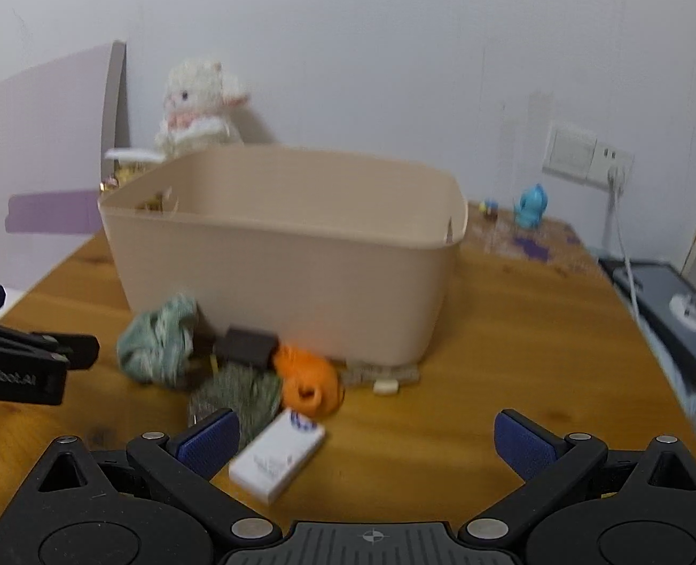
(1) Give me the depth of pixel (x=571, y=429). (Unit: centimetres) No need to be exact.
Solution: 26
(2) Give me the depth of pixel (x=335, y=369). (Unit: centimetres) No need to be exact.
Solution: 30
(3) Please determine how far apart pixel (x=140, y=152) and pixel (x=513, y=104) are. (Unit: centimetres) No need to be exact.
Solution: 58
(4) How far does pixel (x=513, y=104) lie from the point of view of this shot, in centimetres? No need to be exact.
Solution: 57
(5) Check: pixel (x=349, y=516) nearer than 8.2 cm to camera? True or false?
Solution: False.
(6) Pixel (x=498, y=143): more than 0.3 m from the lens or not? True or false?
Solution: True.
